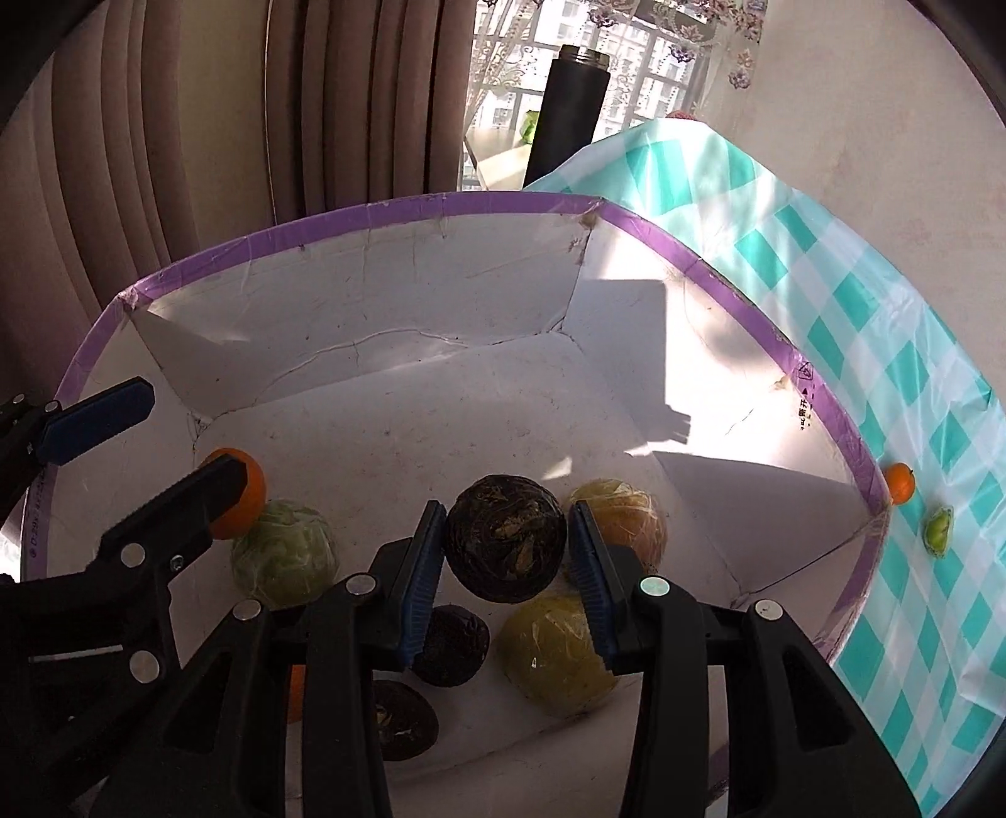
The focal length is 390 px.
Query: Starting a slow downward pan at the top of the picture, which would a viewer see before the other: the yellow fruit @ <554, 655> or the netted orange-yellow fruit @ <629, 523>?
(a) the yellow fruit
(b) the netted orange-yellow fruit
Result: (b) the netted orange-yellow fruit
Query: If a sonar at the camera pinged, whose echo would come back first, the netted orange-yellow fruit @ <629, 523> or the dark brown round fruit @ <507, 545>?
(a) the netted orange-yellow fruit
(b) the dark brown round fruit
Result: (b) the dark brown round fruit
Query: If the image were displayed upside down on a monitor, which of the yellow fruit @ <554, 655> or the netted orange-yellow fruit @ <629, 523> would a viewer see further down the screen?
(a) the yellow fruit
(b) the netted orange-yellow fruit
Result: (b) the netted orange-yellow fruit
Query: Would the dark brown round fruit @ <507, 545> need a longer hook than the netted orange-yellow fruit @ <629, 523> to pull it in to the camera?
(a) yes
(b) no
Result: (b) no
